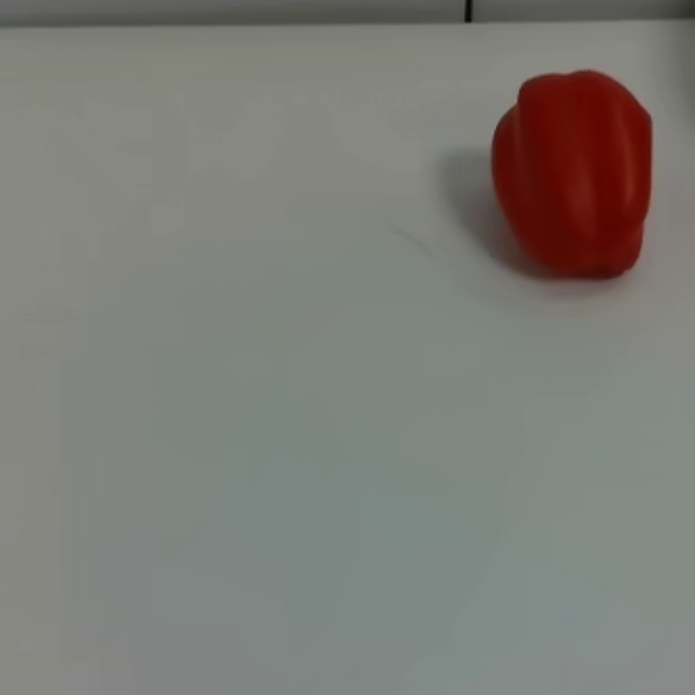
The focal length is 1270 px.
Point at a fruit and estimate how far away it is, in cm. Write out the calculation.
Location: (572, 149)
Endpoints: (572, 74), (572, 275)
Span in pixels = 275 - 74 = 201 px
True span ≈ 8.3 cm
Distance = focal length * true span / span in pixels = 1270 * 8.3 / 201 = 52.4 cm
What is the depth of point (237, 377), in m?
0.515
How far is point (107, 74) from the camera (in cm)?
64.9
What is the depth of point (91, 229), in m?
0.575
